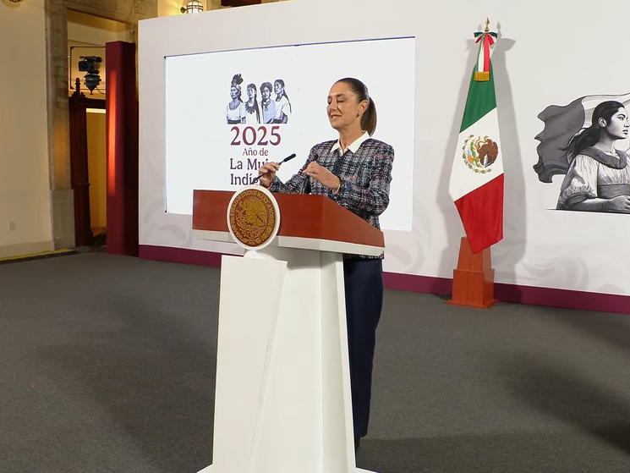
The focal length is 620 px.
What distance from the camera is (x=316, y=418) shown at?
66.6 inches

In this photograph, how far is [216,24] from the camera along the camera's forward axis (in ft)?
22.7

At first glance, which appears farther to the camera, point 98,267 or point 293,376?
point 98,267

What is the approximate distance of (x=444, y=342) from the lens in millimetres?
4166

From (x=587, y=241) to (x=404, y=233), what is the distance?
5.42 ft

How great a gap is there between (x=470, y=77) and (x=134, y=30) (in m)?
5.76

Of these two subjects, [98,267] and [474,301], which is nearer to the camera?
[474,301]

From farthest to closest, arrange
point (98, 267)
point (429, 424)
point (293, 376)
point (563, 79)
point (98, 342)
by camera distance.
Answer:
point (98, 267) → point (563, 79) → point (98, 342) → point (429, 424) → point (293, 376)

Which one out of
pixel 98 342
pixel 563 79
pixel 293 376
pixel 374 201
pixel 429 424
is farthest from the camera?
pixel 563 79

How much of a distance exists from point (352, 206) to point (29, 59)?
709 cm

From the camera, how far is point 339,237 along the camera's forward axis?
159 cm

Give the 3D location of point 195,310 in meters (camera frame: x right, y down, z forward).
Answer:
(-0.95, 0.59, 5.04)

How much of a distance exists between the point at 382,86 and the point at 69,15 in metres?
5.20

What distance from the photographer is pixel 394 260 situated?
6027 millimetres

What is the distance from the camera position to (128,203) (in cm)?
795

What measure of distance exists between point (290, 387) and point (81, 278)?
17.2 ft

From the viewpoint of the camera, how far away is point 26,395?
3.18 metres

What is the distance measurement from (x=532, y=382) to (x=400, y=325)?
4.45ft

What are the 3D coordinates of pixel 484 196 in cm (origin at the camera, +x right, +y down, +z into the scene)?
(140, -33, 509)

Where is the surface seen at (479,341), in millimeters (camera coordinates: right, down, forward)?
(1126, 716, 4194)

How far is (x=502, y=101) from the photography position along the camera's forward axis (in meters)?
5.39

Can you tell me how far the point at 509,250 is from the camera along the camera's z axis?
5460 millimetres

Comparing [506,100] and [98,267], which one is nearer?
[506,100]
